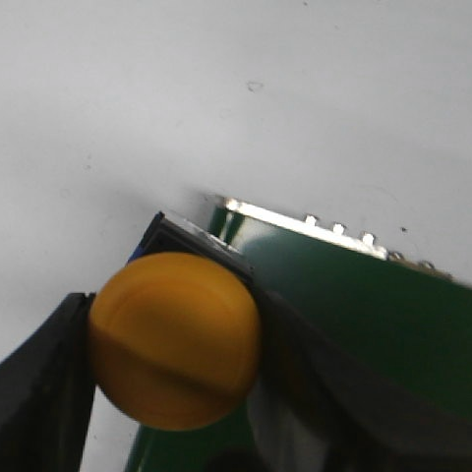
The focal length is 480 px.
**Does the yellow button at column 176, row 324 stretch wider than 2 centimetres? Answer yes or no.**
Yes

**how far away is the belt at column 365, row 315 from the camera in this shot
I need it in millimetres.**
That's 221 millimetres.

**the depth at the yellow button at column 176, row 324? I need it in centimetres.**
Roughly 10.7 centimetres.

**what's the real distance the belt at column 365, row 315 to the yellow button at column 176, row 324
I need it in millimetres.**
About 146 millimetres.

